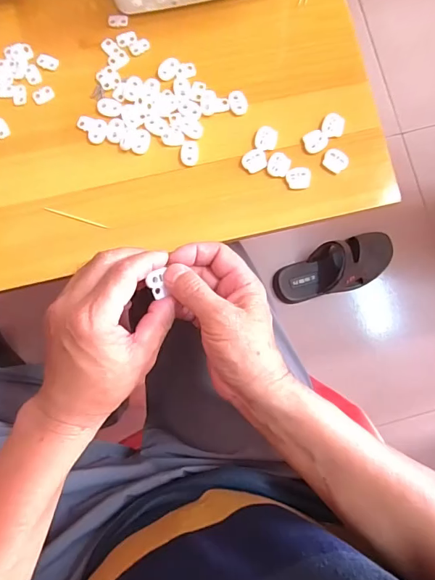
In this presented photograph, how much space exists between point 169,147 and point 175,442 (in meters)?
0.312

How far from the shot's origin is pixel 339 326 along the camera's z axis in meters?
1.260

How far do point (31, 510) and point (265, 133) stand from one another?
1.171 feet

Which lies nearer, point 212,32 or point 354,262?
point 212,32

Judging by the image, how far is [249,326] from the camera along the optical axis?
11.78 inches

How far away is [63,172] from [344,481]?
0.351 meters

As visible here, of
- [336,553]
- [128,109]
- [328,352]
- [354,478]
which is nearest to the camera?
[336,553]

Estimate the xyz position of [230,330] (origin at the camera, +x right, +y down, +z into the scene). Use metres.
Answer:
(0.010, 0.029, 0.292)

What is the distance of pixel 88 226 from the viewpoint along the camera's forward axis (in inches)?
14.73

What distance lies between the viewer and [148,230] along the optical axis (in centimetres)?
38.1

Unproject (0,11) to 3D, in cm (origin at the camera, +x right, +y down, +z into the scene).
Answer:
(-21.0, -27.0, 39.5)

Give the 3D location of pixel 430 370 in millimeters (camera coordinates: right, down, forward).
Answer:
(519, 197, 996)

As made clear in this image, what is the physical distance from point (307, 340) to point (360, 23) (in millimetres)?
867

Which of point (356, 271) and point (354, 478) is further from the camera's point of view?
point (356, 271)

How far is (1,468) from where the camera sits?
29.0 centimetres

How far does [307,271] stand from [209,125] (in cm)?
52.0

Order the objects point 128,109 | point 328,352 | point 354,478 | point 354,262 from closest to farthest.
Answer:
1. point 354,478
2. point 128,109
3. point 354,262
4. point 328,352

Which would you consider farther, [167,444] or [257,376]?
[167,444]

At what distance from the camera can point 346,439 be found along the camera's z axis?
0.300 metres

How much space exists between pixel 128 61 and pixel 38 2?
0.362 ft

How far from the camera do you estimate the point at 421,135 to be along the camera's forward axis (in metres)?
0.884

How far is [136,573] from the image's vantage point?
30.9cm

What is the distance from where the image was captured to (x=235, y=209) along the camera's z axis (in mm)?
382
